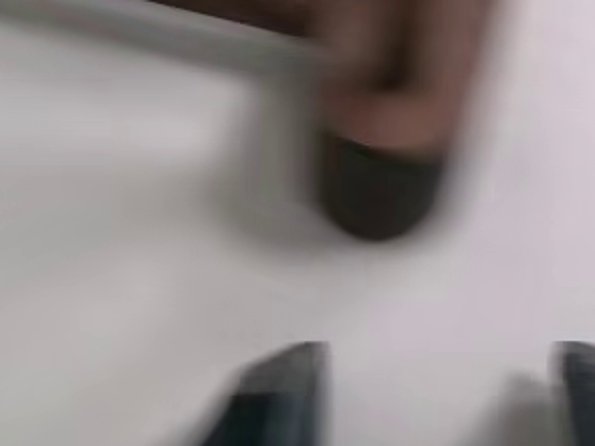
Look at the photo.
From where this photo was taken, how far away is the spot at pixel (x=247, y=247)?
0.113 m
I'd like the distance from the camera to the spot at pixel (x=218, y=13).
0.128 m
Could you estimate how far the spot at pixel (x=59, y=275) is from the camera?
0.109 m
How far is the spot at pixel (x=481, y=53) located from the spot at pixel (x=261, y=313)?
0.047 m
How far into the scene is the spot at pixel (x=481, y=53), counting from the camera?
0.112 m
